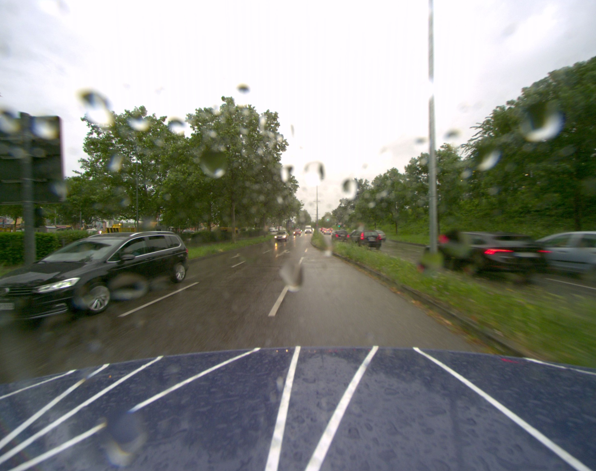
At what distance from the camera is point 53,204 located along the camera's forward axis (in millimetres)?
7052

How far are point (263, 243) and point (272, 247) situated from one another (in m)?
6.97

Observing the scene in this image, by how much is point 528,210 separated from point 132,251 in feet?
107

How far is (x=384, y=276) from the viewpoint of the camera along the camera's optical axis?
22.6ft

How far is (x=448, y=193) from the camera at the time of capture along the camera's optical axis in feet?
80.0

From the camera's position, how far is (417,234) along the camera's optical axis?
37376 millimetres

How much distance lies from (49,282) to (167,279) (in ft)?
8.47

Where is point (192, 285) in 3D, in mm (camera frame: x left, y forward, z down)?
(3411, 7500, 1624)

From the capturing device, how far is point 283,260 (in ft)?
42.0

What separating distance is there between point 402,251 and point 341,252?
303 inches

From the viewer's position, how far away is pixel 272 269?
32.5ft

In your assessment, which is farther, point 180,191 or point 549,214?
point 549,214

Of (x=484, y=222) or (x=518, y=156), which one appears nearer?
(x=518, y=156)

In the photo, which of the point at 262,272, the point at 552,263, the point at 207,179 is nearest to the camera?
the point at 552,263

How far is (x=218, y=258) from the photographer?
15723 millimetres

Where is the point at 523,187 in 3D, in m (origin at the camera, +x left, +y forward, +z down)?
(-13.46, 13.62, -2.88)

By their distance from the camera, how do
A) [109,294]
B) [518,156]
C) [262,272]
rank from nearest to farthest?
[109,294]
[262,272]
[518,156]

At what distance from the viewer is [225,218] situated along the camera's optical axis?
132 feet

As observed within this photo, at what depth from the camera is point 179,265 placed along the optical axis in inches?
294

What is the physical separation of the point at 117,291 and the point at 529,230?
28518 mm

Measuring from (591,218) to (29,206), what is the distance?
32127mm

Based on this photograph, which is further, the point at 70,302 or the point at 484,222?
the point at 484,222

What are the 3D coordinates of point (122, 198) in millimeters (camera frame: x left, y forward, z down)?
(16478, 21543, -3448)
